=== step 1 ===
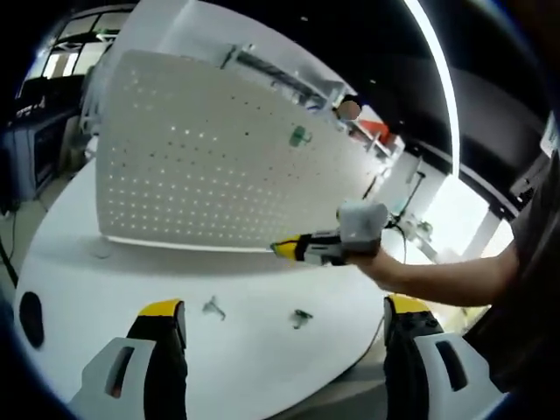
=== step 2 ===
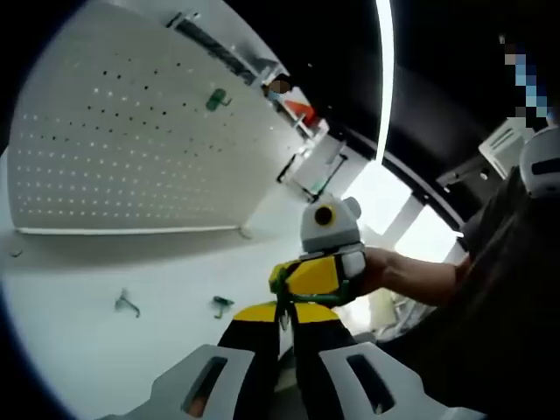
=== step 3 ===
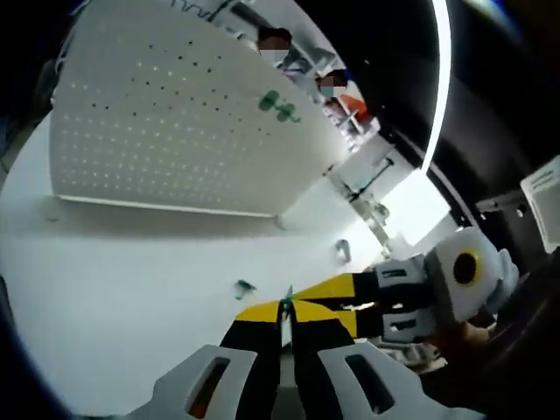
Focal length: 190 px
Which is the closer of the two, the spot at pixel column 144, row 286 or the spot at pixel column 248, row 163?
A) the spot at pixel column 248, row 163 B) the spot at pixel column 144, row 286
B
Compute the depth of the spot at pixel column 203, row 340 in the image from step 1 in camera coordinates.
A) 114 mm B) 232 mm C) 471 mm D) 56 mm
B
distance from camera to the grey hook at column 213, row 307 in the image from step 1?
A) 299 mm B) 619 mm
A
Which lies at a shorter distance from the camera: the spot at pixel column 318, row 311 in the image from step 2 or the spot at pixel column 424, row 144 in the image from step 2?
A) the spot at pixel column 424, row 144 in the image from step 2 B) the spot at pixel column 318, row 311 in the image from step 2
B
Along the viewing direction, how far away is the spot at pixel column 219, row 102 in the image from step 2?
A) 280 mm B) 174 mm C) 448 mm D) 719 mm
A
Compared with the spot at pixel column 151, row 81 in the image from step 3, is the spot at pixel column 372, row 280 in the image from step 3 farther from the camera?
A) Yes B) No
B
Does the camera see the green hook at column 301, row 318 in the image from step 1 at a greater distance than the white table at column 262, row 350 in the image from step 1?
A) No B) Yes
B
